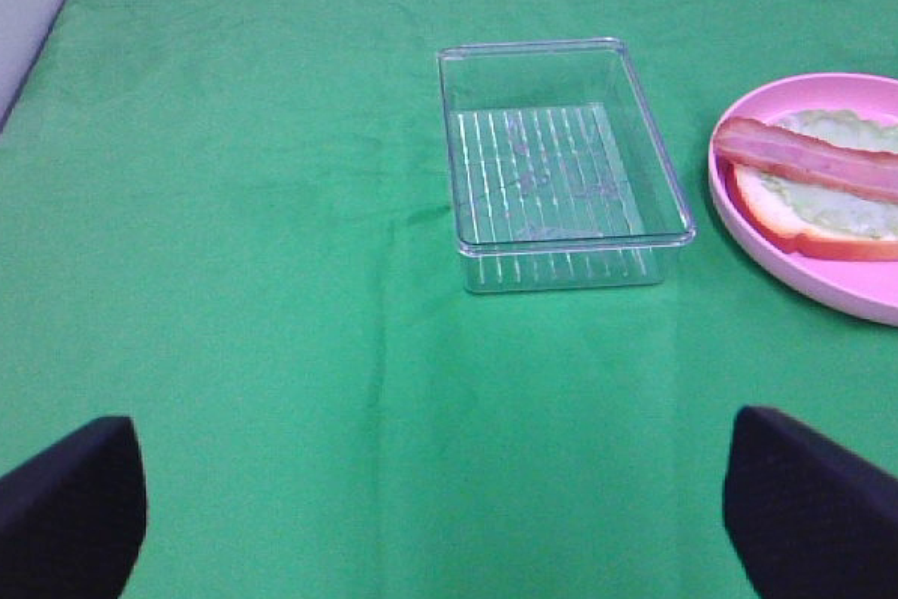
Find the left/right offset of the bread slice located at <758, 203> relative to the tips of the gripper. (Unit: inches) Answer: right by 8.1 inches
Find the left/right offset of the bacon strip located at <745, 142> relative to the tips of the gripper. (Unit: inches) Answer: right by 8.2 inches
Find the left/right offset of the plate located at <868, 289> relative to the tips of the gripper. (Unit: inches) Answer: right by 10.2 inches
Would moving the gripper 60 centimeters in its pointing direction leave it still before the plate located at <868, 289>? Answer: no
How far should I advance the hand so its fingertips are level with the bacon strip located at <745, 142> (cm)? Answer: 37.7 centimeters
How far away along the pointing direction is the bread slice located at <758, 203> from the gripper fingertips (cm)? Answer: 34.0 centimeters
